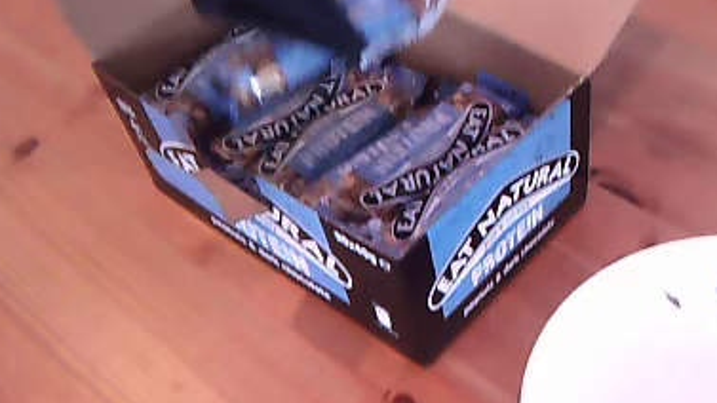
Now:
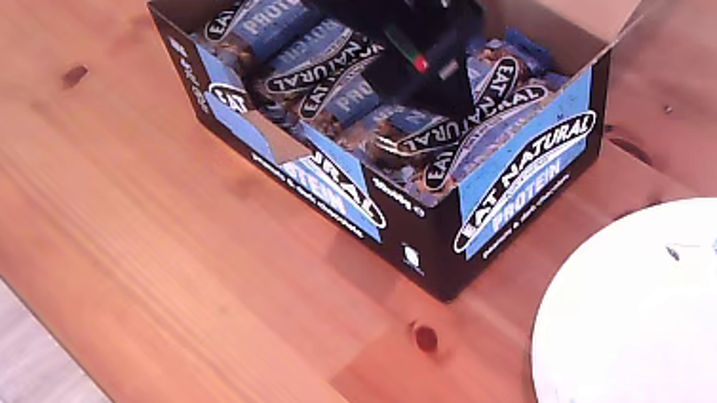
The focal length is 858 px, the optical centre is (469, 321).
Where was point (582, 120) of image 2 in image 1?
[564, 162]
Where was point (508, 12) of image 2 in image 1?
[478, 54]
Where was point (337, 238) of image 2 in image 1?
[304, 302]
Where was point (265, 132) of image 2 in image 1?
[217, 190]
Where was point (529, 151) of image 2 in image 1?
[507, 195]
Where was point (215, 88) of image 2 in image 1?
[167, 149]
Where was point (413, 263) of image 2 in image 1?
[385, 324]
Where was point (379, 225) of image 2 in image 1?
[346, 284]
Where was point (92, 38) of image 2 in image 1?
[46, 109]
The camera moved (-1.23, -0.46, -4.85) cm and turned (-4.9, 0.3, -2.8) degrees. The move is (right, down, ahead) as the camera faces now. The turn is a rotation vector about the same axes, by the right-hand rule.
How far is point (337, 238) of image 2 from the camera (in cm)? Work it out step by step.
Match in image 1: (304, 302)
Lens distortion: small
With the camera's turn undone = (304, 302) rotated by (4.9, -0.3, 2.8) degrees = (301, 220)
Parallax in x = 301 - 337 = -36 px
Pixels from centre = 301 - 469 = -168 px
Depth = (focal length * move right - pixels from centre * move ahead) / parallax = (858 * (-1.23) - (-168) * (-4.85)) / (-36) = (-1055.34 - 814.8) / (-36) = -1870.14 / (-36) = 51.9 cm
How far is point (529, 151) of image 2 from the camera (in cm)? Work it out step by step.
Match in image 1: (507, 195)
Lens distortion: small
With the camera's turn undone = (507, 195) rotated by (4.9, -0.3, 2.8) degrees = (511, 121)
Parallax in y = 121 - 151 = -30 px
Pixels from centre = 121 - 321 = -200 px
Depth = (focal length * move down - pixels from centre * move ahead) / parallax = (858 * (-0.46) - (-200) * (-4.85)) / (-30) = (-394.68 - 970) / (-30) = -1364.68 / (-30) = 45.5 cm
